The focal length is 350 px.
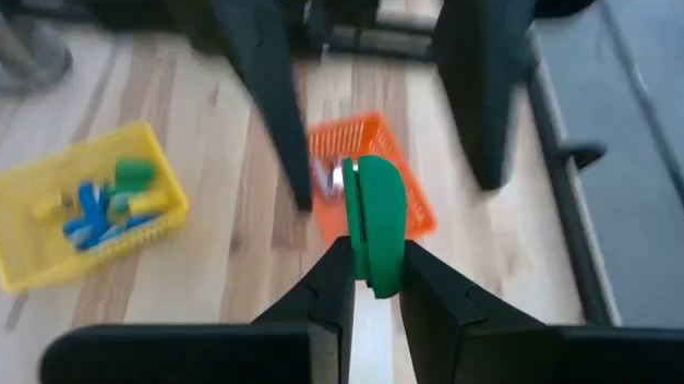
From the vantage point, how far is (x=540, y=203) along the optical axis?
0.457 metres

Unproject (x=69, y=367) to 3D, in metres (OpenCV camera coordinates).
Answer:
(-0.028, 0.018, 0.036)

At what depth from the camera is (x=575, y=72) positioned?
1.853 metres

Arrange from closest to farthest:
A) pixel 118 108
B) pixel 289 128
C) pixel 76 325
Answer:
pixel 289 128, pixel 76 325, pixel 118 108

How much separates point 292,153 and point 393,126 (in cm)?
40.6

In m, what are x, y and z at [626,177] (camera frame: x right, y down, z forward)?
(1.302, -0.068, 1.601)

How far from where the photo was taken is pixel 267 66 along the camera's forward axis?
0.088m

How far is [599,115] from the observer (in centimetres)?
174.5

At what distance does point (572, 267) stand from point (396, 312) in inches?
9.00

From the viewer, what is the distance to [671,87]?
6.276 ft

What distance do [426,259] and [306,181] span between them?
3.5 centimetres

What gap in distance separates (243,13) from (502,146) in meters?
0.074

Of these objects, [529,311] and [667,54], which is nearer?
[529,311]

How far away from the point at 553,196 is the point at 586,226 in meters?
0.052

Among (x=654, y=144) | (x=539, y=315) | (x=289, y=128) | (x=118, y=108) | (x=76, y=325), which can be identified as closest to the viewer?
(x=289, y=128)

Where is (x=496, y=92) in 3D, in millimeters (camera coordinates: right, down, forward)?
(40, -26, 91)

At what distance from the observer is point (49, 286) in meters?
0.339

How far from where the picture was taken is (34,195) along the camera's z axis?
13.72 inches

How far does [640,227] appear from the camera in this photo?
1.497 m

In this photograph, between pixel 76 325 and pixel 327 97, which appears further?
pixel 327 97

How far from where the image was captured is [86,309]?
0.336 meters

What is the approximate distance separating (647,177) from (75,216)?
6.905 ft

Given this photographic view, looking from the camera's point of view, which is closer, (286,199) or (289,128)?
(289,128)
